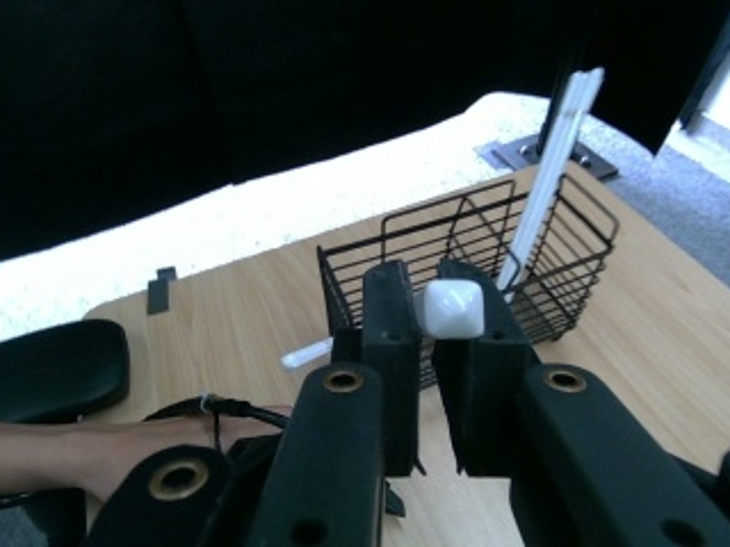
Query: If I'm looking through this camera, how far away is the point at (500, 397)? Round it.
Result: 8 centimeters.
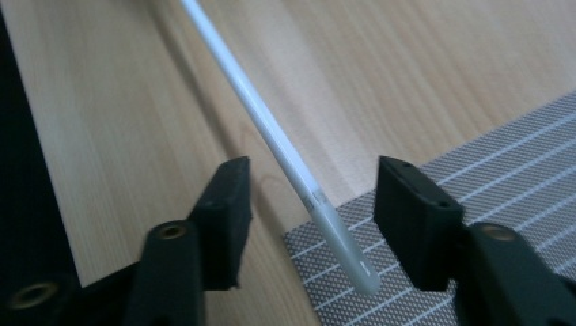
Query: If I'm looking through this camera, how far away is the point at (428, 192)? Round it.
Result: 8 centimeters.
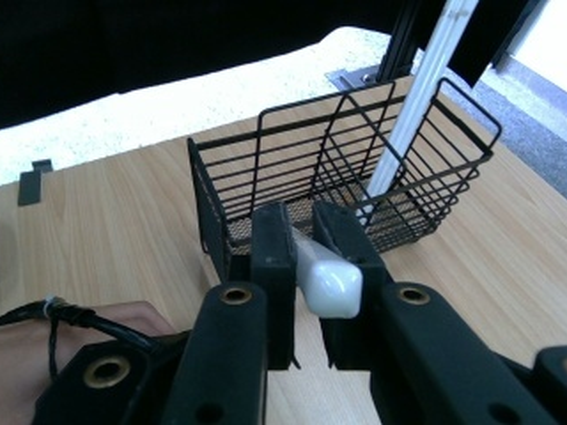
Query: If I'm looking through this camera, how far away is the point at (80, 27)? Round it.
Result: 96 centimeters.
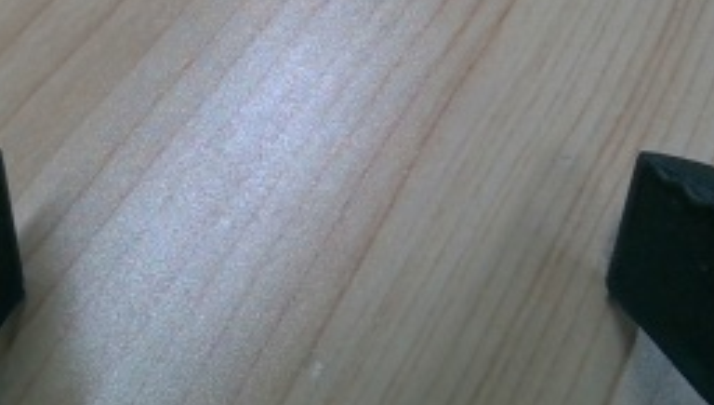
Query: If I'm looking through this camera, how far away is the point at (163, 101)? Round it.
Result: 11 centimeters.
